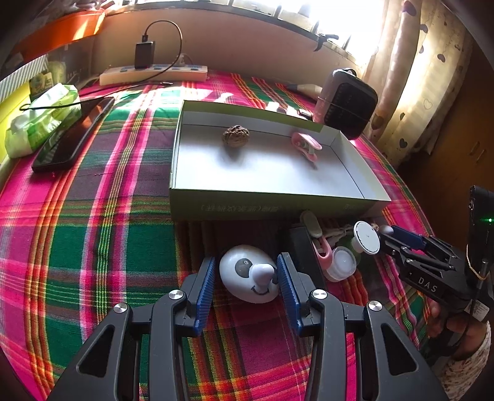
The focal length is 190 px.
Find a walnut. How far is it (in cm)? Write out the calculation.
Position in the image: (235, 137)
Edges: (222, 136), (249, 136)
Size in pixels = 249 - 222 = 27 px
Real size ≈ 2.8 cm
Depth = focal length · real size / size in pixels = 190 · 2.8 / 27 = 19.7 cm
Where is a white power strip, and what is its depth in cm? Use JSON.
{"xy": [187, 72], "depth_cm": 31.3}
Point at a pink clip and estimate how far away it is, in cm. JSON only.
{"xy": [304, 142], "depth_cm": 23.5}
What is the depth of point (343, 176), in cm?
24.4
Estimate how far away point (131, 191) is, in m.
0.14
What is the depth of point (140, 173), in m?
0.15
